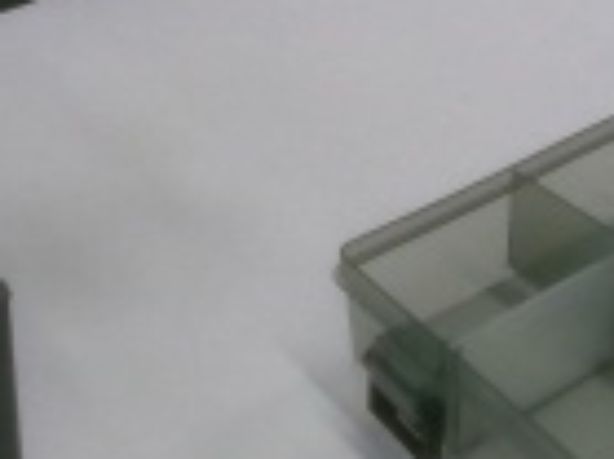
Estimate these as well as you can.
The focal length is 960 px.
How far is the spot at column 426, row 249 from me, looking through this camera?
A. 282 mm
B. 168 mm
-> A. 282 mm
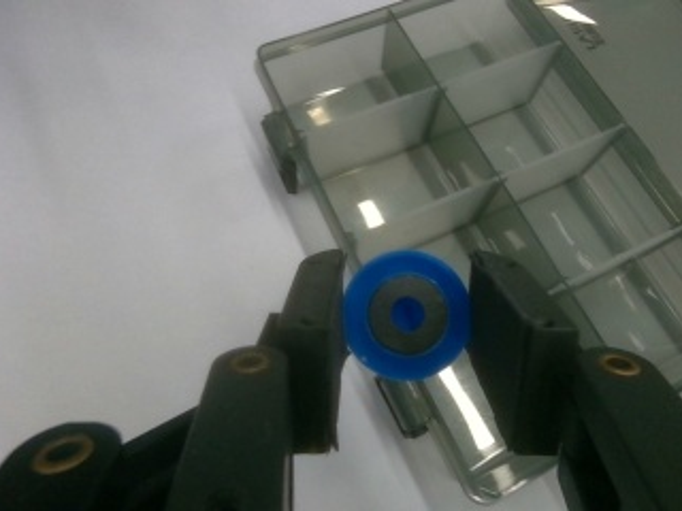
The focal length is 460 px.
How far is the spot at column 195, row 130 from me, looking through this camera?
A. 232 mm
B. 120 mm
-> A. 232 mm
